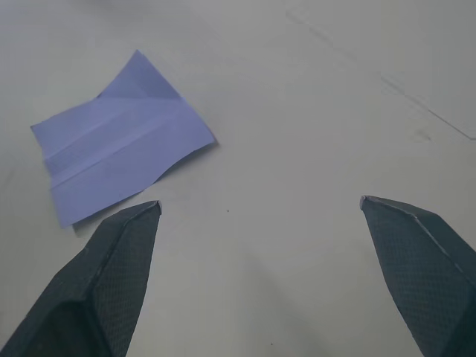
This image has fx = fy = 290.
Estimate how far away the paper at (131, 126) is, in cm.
25.8
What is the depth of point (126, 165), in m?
0.248
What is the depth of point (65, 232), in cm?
22.5
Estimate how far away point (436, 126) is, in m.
0.231
